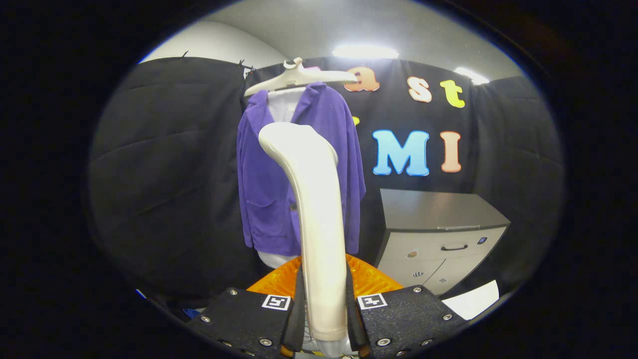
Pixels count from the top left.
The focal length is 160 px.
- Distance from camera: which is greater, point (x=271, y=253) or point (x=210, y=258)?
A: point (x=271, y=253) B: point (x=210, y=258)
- B
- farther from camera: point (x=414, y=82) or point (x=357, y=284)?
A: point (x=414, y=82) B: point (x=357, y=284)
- A
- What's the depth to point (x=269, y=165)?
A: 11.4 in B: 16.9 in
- B
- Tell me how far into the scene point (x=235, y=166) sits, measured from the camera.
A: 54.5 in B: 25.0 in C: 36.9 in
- C
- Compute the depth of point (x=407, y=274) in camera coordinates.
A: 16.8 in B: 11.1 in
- A
